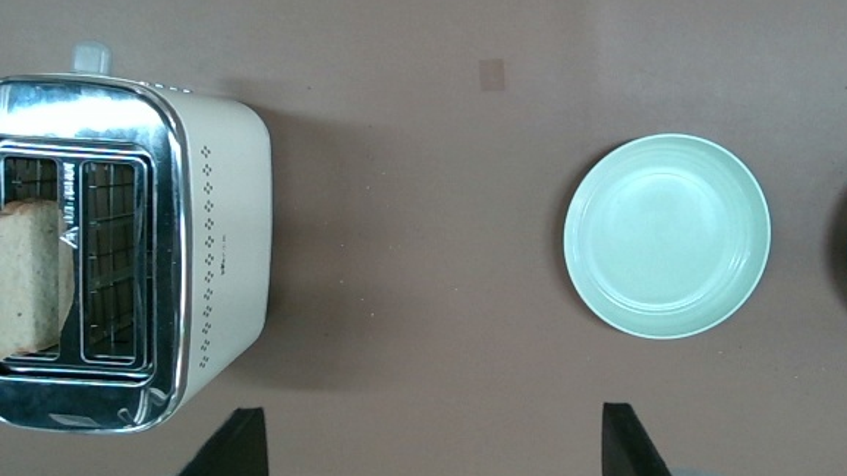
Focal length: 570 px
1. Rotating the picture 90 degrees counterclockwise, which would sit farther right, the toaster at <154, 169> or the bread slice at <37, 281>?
the bread slice
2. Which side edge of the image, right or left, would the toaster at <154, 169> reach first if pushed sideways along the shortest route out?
left
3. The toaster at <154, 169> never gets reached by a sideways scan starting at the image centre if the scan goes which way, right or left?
right
